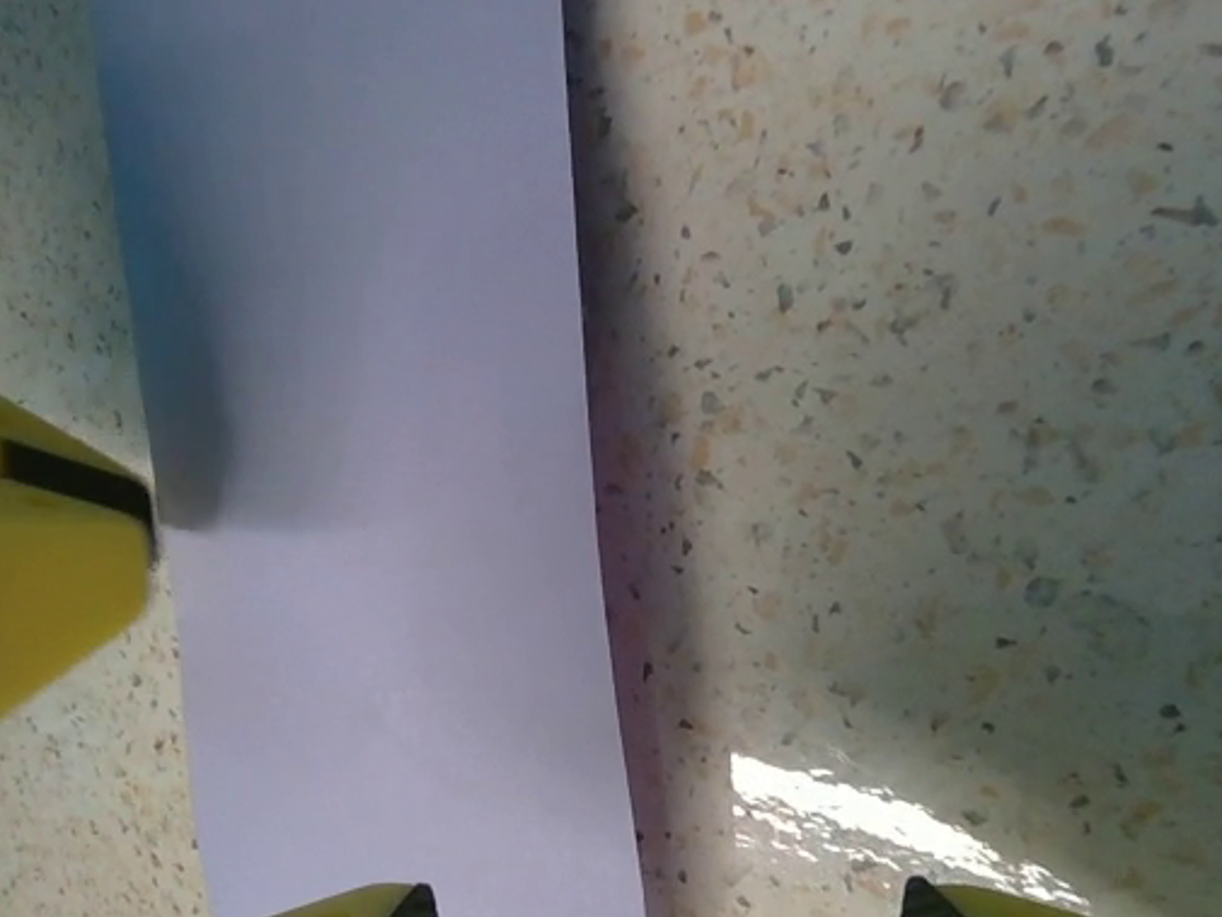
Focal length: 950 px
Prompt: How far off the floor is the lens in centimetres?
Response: 10.4 centimeters

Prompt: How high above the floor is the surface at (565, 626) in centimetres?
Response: 0.0 centimeters

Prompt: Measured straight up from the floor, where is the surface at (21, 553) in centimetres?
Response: 5.3 centimeters

